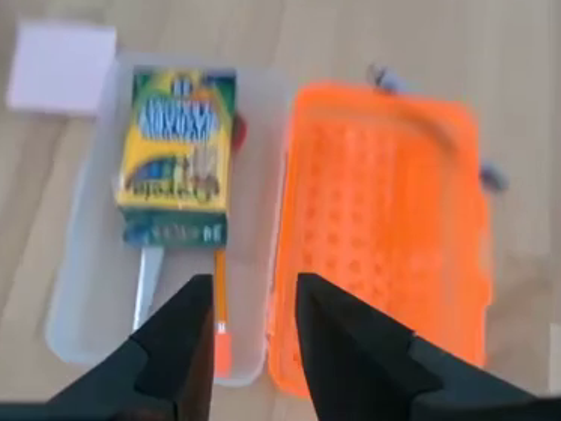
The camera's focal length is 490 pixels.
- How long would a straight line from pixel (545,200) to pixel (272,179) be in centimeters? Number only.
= 21.7
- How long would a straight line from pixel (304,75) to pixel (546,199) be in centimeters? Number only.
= 21.4
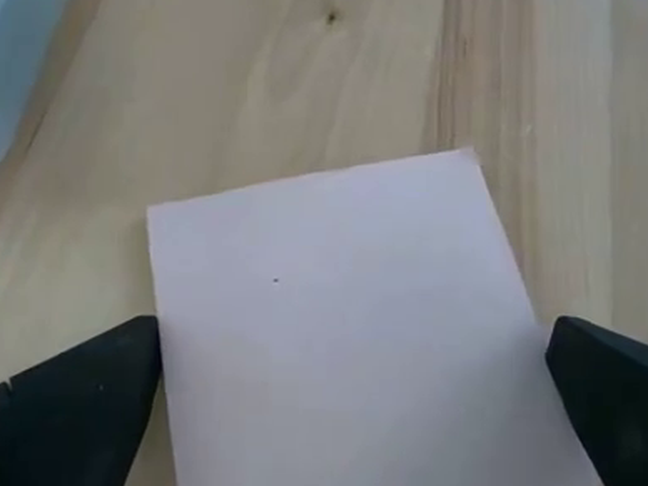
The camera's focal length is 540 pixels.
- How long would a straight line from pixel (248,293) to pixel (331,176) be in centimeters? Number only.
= 3.3
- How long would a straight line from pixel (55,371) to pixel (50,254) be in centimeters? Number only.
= 4.5
